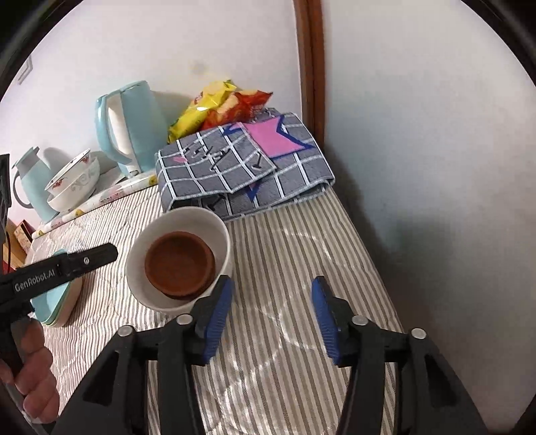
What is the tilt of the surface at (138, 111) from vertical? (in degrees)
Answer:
10 degrees.
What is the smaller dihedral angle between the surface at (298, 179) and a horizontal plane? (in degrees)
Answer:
32 degrees.
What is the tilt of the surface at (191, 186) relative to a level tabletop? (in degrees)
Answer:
26 degrees.
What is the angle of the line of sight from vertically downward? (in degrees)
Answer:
41 degrees.
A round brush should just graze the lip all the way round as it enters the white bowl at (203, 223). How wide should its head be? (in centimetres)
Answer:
11 cm.
